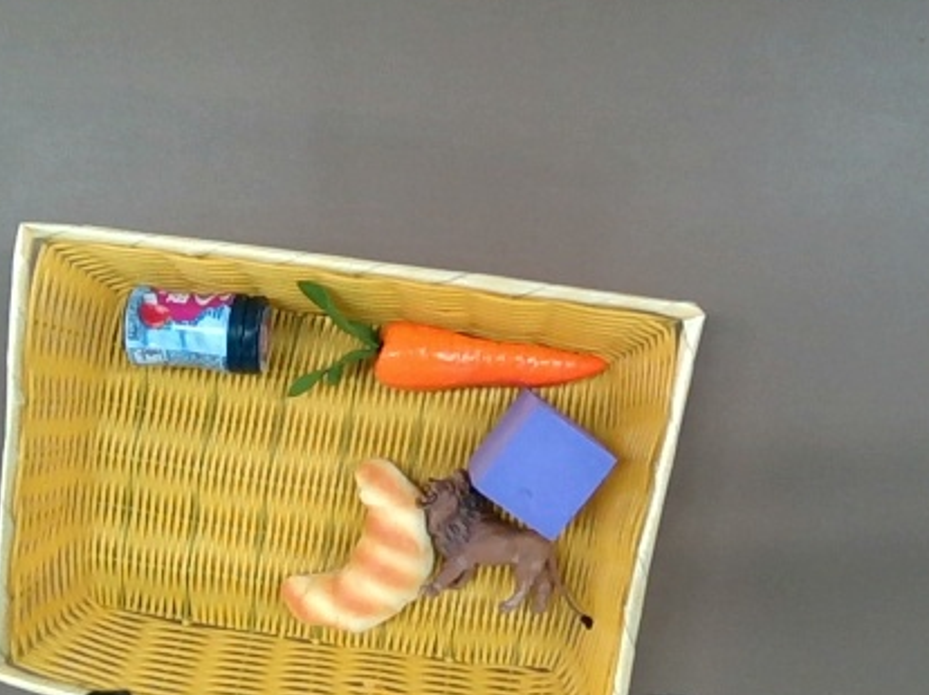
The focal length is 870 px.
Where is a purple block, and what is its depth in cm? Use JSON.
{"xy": [537, 465], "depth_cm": 50.0}
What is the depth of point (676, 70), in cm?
53.3
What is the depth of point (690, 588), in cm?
57.7
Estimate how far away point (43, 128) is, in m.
0.54
